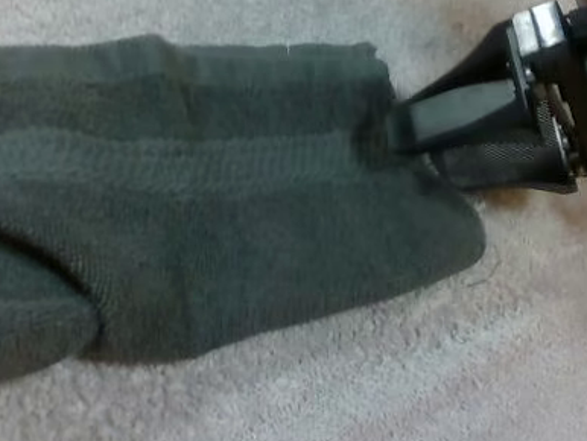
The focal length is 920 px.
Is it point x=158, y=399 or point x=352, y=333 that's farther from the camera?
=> Point x=352, y=333.
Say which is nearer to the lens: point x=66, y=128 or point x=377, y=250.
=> Point x=66, y=128.
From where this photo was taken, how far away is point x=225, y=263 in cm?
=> About 34.9 cm.
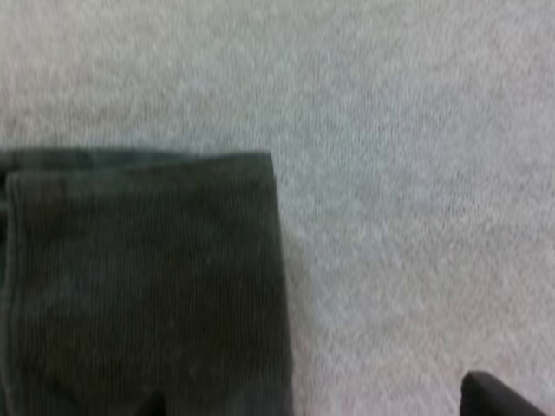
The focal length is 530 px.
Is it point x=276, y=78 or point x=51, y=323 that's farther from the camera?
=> Point x=276, y=78.
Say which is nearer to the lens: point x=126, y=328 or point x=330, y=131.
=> Point x=126, y=328.
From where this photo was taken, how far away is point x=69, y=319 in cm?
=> About 19.3 cm.
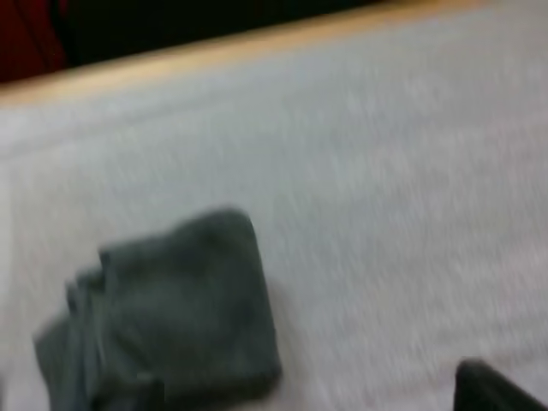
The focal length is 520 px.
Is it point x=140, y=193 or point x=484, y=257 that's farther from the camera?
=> Point x=140, y=193.
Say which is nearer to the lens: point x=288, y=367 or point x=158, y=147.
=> Point x=288, y=367.
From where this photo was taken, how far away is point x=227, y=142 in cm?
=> About 49.3 cm.
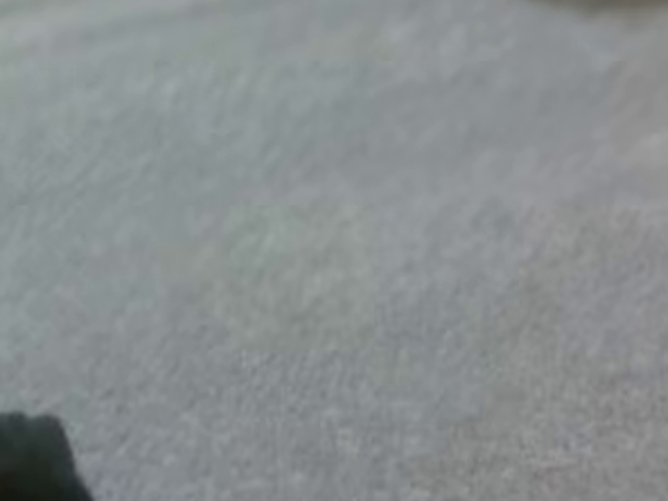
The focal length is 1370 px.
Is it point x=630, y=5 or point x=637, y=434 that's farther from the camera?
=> Point x=630, y=5.
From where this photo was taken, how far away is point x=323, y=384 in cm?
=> About 38.4 cm.
